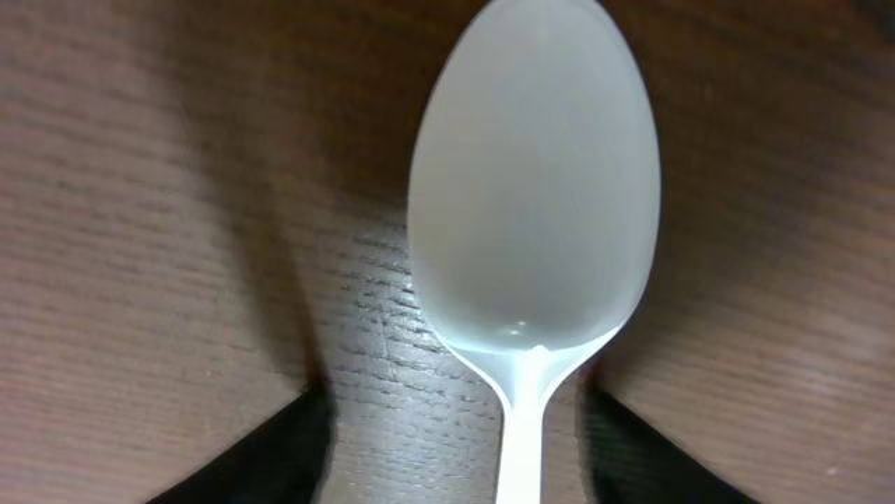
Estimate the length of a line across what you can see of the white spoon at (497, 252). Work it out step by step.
Actual size ≈ 3.7 cm
Edge pixels: (411, 252), (652, 252)
Size in the image = 652 - 411 = 241 px
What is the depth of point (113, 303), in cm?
7.9
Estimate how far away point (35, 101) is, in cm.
6.0
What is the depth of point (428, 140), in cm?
6.1
